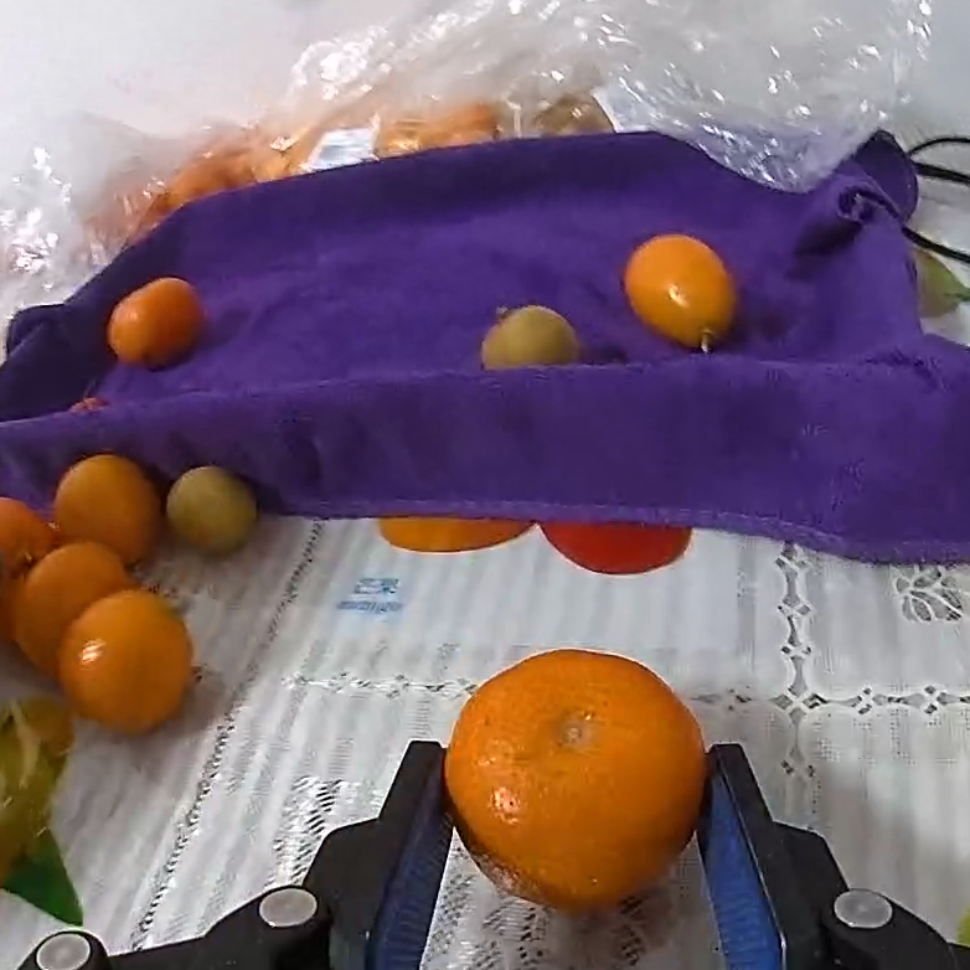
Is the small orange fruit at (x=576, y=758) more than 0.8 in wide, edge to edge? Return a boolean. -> True
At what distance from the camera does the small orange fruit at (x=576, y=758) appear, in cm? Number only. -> 10.0
